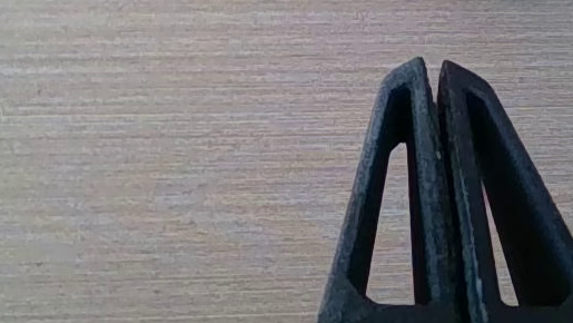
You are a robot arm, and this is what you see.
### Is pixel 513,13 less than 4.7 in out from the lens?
no

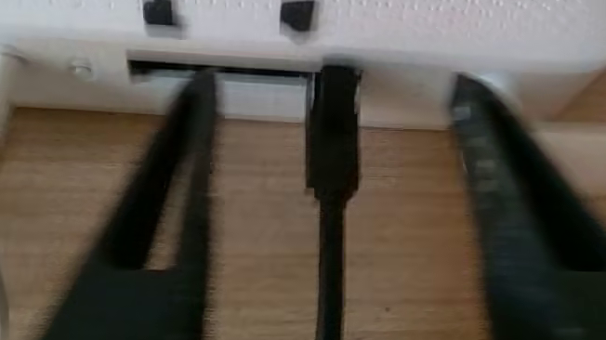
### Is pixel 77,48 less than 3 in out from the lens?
no

